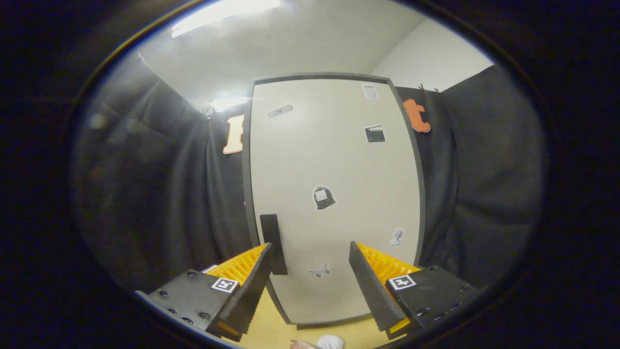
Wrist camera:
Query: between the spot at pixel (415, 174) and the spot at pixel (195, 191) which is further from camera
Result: The spot at pixel (195, 191)
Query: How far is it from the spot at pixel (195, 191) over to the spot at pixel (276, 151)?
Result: 32.8 inches
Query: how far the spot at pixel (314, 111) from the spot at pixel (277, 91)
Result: 4.4 inches
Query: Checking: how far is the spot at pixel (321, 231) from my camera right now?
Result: 10.9 inches
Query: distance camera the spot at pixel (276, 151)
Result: 11.3 inches
